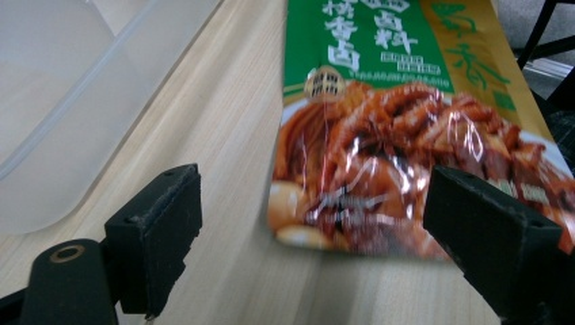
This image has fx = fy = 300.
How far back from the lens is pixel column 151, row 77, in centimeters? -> 15.3 cm
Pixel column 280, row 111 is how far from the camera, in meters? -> 0.172 m
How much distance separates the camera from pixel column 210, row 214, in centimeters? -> 14.0 cm
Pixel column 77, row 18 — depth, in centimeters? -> 12.0 cm
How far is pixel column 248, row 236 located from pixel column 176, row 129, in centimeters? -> 7.2 cm
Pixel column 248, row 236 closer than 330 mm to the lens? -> yes
